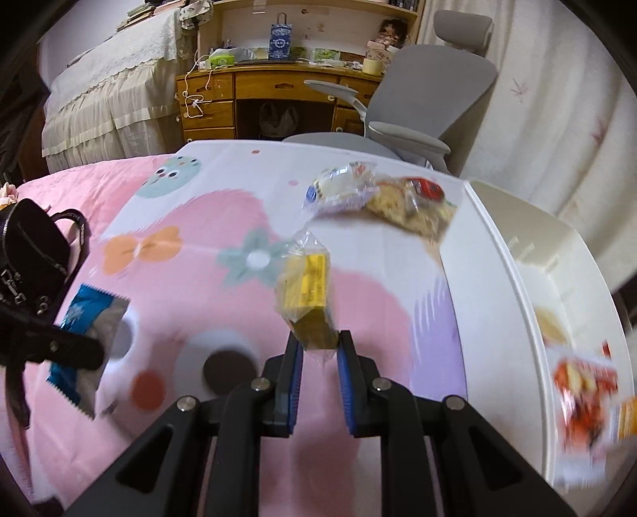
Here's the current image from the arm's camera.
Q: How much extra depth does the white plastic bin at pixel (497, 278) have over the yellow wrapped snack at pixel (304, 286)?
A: 4.6 centimetres
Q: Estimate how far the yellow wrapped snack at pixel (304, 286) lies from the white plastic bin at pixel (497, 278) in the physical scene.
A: 13.8 centimetres
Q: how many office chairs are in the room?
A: just one
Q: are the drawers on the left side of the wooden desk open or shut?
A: the drawers on the left side are shut.
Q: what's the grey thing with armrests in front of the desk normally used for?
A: sitting on
